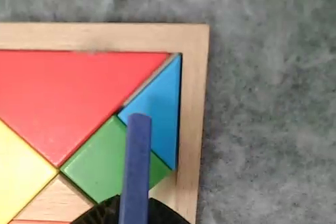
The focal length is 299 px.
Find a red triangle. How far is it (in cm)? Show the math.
Position in the image: (61, 86)
Endpoints: (50, 162), (52, 51)
Apparent size = sqrt((52 - 50)^2 + (162 - 51)^2) = 111 px
True size ≈ 4.7 cm
Distance from the camera = focal length * true size / apparent size = 299 * 4.7 / 111 = 12.7 cm
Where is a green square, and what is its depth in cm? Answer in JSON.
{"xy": [100, 165], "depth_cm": 13.3}
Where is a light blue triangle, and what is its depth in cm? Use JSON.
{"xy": [163, 112], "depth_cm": 12.5}
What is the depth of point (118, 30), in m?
0.114
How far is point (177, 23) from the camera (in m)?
0.122
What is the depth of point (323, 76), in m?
0.125
